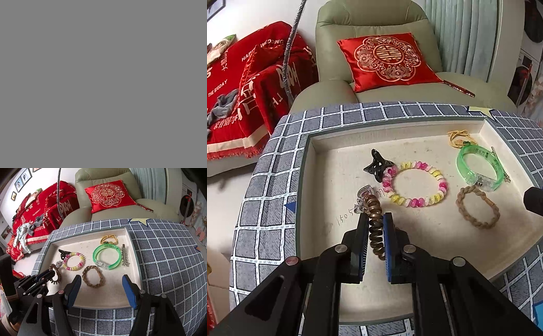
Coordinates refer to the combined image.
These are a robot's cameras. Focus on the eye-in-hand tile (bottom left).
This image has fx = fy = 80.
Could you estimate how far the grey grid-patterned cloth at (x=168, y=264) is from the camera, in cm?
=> I'd estimate 16.0 cm.
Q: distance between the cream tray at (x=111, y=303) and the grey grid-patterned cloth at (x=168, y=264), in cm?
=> The distance is about 18.0 cm.
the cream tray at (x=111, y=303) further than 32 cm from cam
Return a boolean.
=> False
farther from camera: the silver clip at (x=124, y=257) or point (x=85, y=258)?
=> Point (x=85, y=258) is more distant.
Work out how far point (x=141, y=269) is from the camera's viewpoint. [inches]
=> Maybe 7.0 in.
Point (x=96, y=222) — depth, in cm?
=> Its depth is about 32.6 cm.
